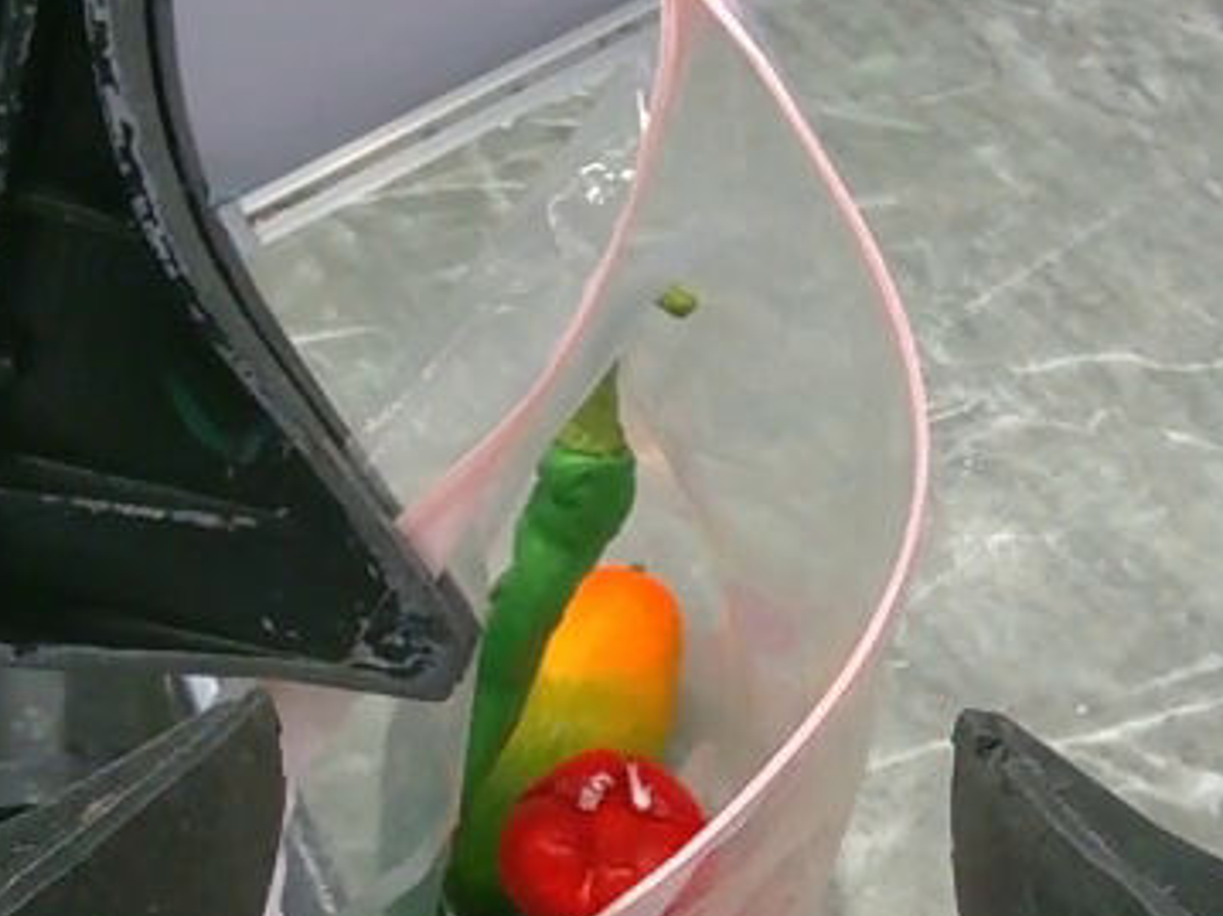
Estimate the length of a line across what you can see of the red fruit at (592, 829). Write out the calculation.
Physical span ≈ 5.4 cm
Endpoints: (510, 892), (667, 772)
Span in pixels = √((667 − 510)² + (892 − 772)²) = 198 px
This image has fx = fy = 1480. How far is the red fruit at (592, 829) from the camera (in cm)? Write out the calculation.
Distance = focal length × physical span / span in pixels = 1480 × 5.4 / 198 = 40.4 cm
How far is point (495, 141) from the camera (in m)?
0.64
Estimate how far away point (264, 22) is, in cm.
61.7
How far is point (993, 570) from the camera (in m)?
0.52
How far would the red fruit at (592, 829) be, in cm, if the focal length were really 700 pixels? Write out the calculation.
Distance = focal length × physical span / span in pixels = 700 × 5.4 / 198 = 19.1 cm
